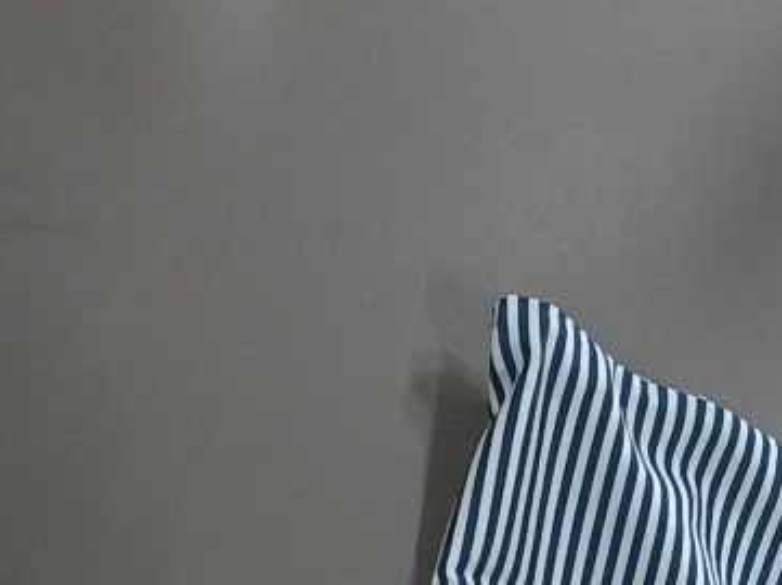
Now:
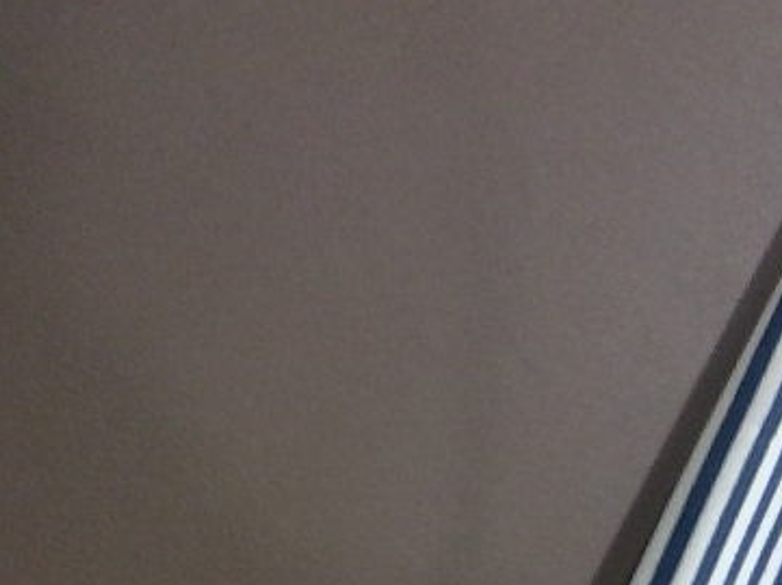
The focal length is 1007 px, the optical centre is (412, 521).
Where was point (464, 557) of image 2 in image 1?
out of view
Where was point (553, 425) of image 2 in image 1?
out of view
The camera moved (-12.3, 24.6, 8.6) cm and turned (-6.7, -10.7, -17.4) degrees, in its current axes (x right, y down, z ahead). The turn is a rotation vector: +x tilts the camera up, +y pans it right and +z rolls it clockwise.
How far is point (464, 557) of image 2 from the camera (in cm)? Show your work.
Same point in image 1: out of view, so can't triangulate
Depth by eye ≈ 16.3 cm
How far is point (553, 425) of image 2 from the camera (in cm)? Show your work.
Same point in image 1: out of view, so can't triangulate
Depth by eye ≈ 16.7 cm
